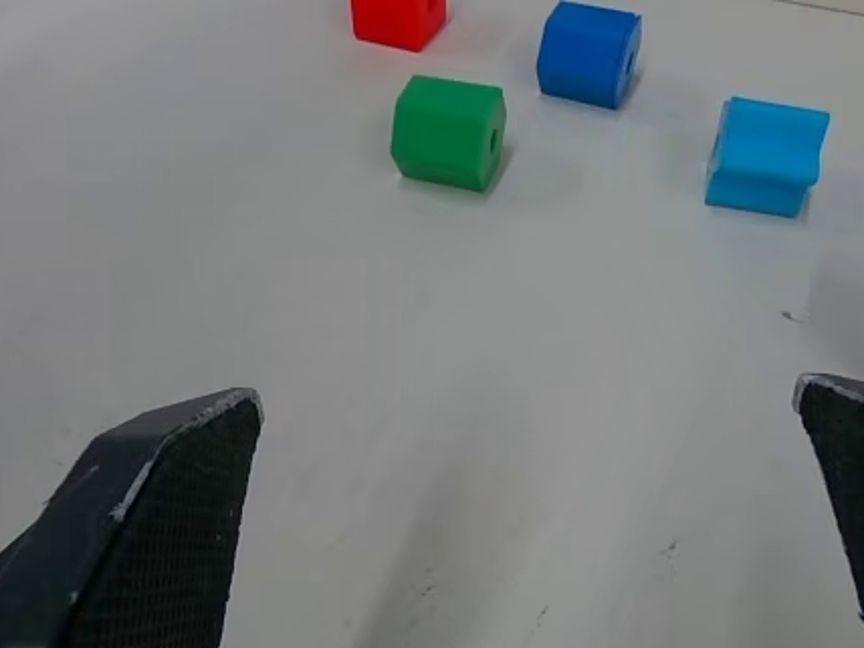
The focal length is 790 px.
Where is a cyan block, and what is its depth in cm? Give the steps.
Position in the image: (766, 162)
Edge pixels: (758, 210), (776, 103)
Apparent size = √((776 - 758)² + (210 - 103)²) = 109 px
Actual size ≈ 3.4 cm
Depth = focal length × actual size / apparent size = 790 × 3.4 / 109 = 24.6 cm
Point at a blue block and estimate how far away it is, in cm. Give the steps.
Position in the image: (590, 43)
Edge pixels: (578, 99), (598, 6)
Apparent size = √((598 - 578)² + (99 - 6)²) = 95 px
Actual size ≈ 3.3 cm
Depth = focal length × actual size / apparent size = 790 × 3.3 / 95 = 27.4 cm
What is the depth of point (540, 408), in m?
0.201
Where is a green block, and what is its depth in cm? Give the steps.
Position in the image: (447, 128)
Edge pixels: (440, 183), (456, 81)
Apparent size = √((456 - 440)² + (183 - 81)²) = 103 px
Actual size ≈ 3.2 cm
Depth = focal length × actual size / apparent size = 790 × 3.2 / 103 = 24.5 cm
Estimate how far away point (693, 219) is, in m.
0.254
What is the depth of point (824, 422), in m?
0.099
